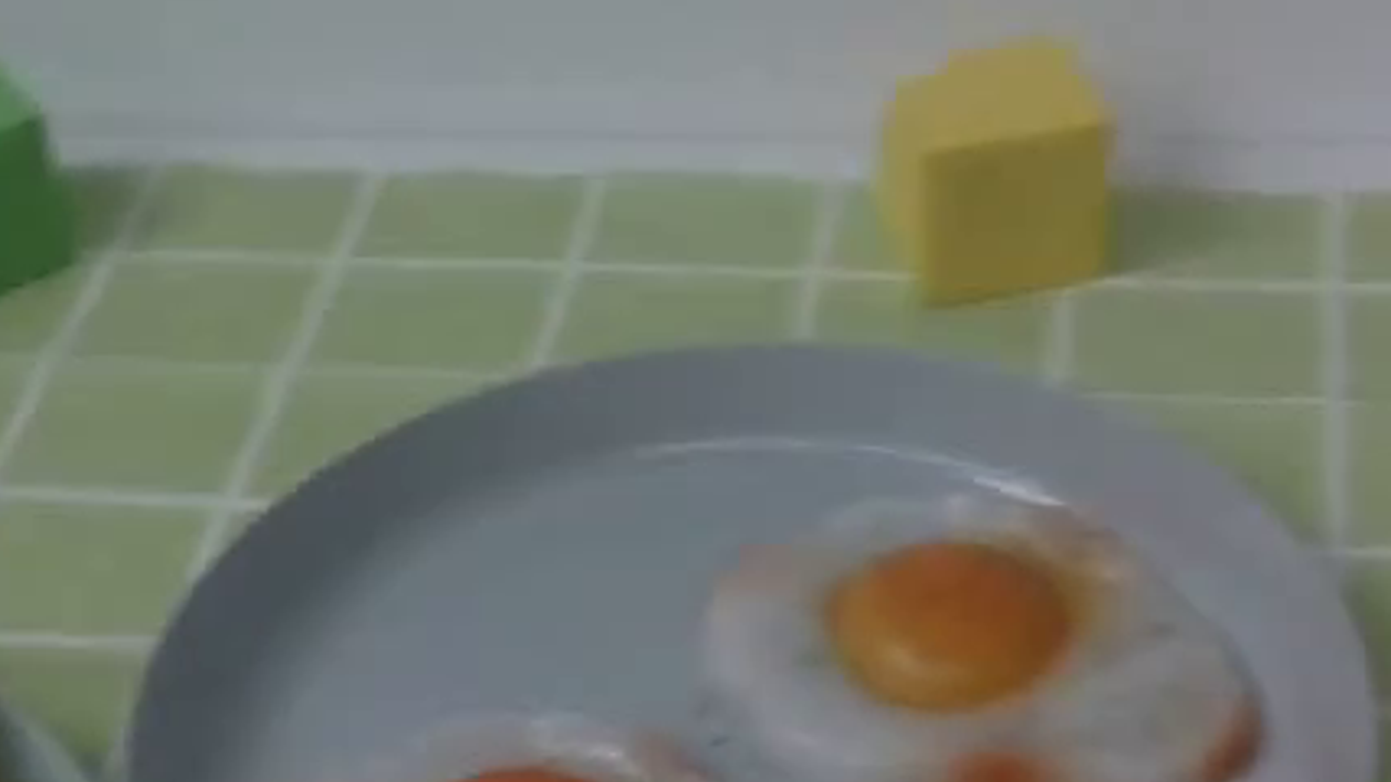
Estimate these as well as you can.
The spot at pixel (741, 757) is 0 mm above the table.
